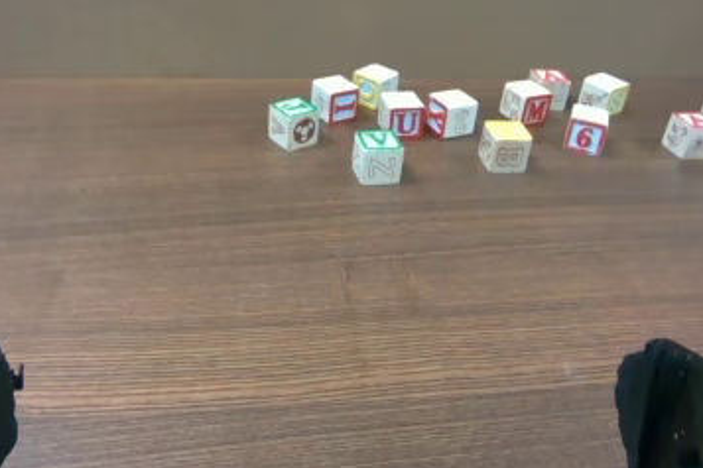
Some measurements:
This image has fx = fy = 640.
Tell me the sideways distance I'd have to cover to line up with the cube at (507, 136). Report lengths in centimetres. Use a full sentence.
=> The arm's lateral step to align the jaws with the cube at (507, 136) is 13.7 cm right.
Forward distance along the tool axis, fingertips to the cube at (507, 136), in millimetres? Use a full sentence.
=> Looking down the gripper's axis, the fingertips are behind the cube at (507, 136) by 372 mm.
